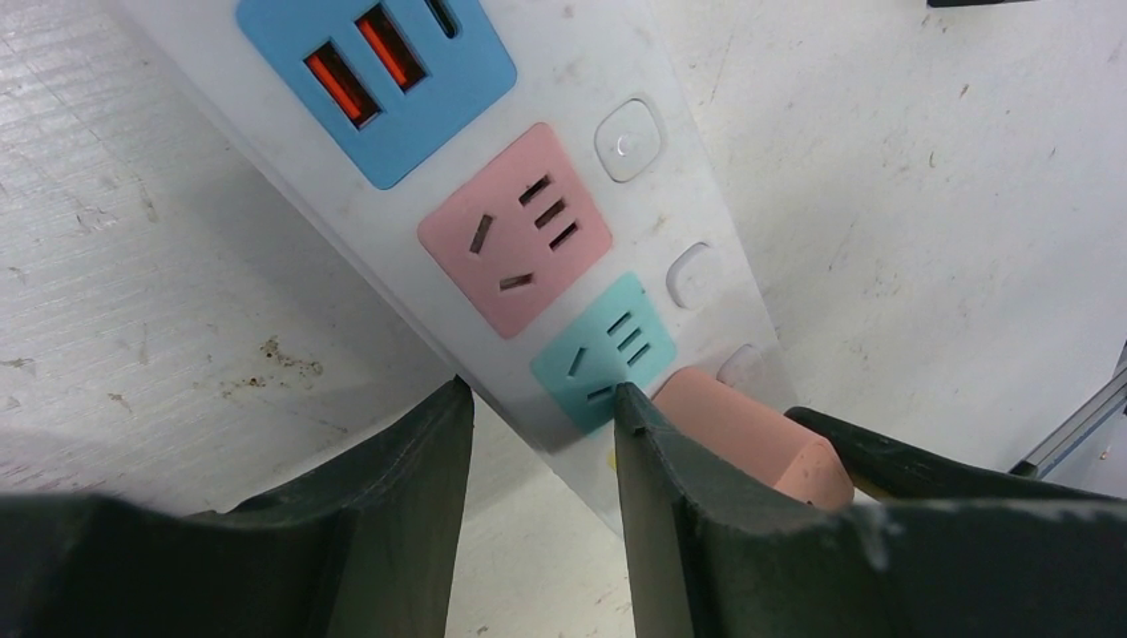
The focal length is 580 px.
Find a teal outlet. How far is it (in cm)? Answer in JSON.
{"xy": [615, 348], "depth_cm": 14.3}
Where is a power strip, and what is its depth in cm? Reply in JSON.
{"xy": [467, 129], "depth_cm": 10.5}
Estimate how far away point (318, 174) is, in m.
0.096
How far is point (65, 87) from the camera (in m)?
0.097
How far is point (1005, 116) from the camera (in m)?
0.256
